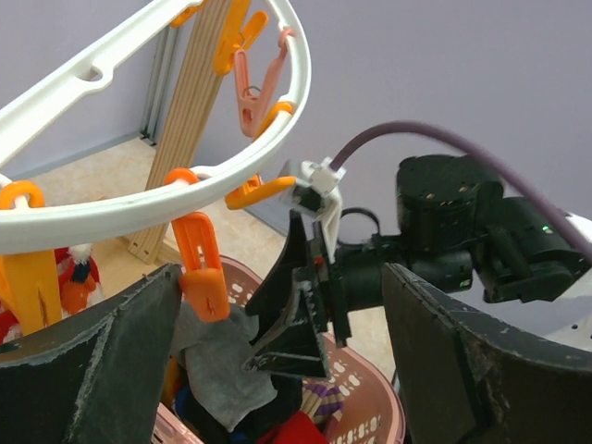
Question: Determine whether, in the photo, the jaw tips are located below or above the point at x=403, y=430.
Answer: above

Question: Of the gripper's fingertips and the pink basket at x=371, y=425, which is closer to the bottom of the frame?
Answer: the pink basket at x=371, y=425

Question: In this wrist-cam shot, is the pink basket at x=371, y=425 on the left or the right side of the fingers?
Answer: right

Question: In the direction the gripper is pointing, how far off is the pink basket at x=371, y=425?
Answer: approximately 29 millimetres

